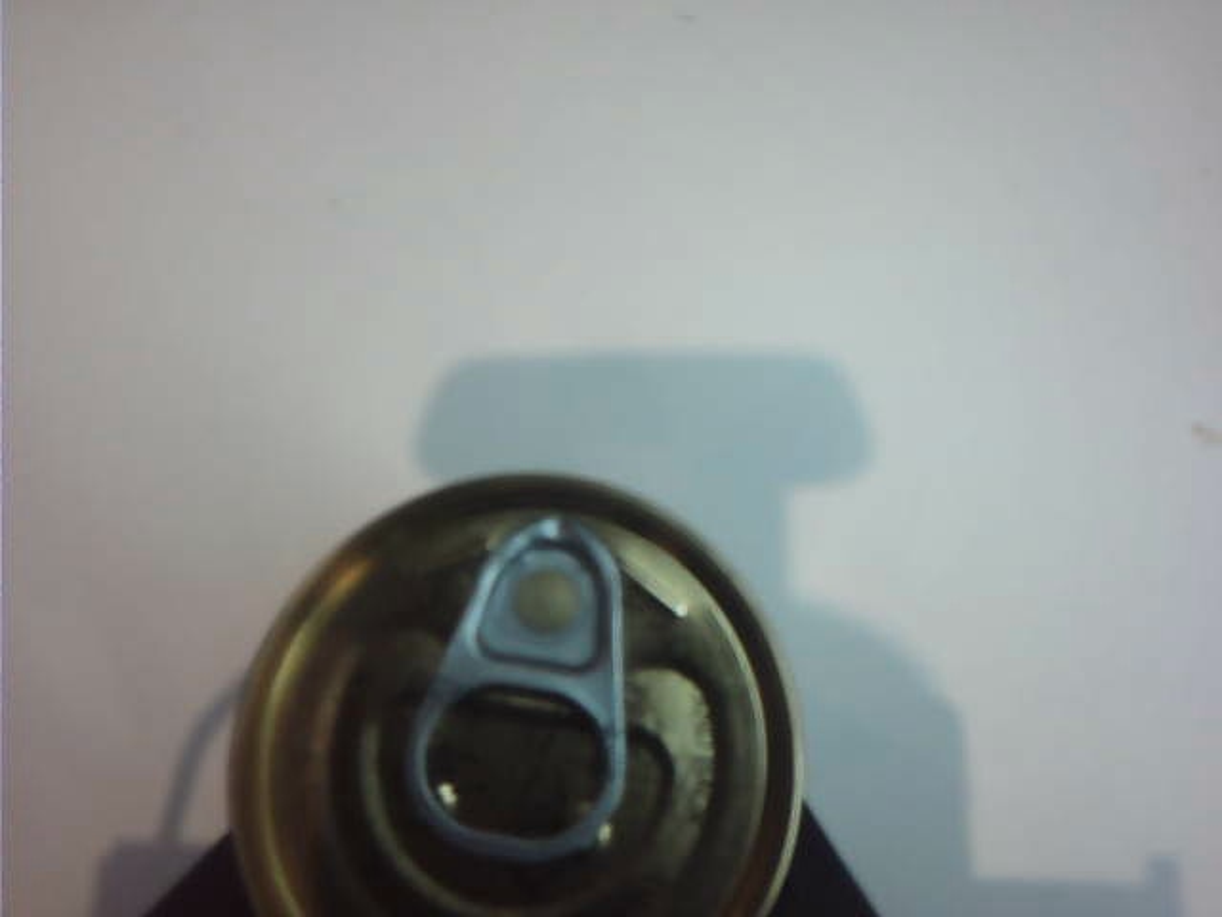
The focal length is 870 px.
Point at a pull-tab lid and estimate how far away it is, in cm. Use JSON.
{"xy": [516, 707], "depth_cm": 8.3}
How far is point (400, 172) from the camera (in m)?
0.179
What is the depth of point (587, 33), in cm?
18.2
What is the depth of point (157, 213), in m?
0.182
